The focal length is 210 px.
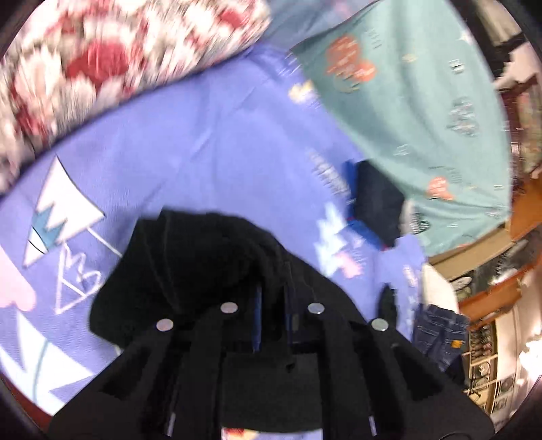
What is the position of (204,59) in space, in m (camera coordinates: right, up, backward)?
(-0.114, 0.270, -0.271)

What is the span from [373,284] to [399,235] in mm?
155

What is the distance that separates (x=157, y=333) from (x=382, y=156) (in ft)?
2.419

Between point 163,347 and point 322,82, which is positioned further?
point 322,82

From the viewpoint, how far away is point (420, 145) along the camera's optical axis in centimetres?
53.6

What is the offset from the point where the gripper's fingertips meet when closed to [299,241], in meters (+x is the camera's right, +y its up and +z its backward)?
(0.047, -0.008, -0.206)

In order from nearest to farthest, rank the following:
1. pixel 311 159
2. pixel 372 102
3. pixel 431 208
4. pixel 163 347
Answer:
pixel 163 347
pixel 311 159
pixel 372 102
pixel 431 208

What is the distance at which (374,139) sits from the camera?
584 millimetres

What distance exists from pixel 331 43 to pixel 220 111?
40.9 cm

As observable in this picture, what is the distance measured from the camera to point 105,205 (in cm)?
15.9

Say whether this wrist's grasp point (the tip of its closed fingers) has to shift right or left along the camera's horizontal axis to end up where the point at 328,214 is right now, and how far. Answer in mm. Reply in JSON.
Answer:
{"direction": "right", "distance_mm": 120}

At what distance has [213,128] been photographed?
0.293 meters

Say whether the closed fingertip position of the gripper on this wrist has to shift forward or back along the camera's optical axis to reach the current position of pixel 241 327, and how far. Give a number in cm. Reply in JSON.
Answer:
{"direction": "back", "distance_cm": 6.1}

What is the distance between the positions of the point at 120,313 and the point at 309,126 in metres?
0.512

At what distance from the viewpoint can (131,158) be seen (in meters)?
0.192

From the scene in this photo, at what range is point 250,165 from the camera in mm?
323

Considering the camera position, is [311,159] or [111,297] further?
[311,159]

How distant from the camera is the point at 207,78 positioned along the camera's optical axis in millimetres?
325

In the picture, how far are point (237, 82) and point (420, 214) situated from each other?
0.884 m

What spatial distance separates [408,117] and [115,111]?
710 mm

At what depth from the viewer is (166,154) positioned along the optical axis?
0.229m

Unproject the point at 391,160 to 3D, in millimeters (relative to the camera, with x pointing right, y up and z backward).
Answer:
(415, 190, -613)

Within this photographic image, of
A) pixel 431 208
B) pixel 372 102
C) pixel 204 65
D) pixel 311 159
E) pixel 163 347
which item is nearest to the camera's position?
pixel 163 347

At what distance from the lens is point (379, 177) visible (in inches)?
18.57

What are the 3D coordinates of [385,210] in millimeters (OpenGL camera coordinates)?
(281, 14, -458)

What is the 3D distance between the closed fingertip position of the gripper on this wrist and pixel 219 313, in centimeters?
6.0

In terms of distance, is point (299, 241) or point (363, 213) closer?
point (299, 241)
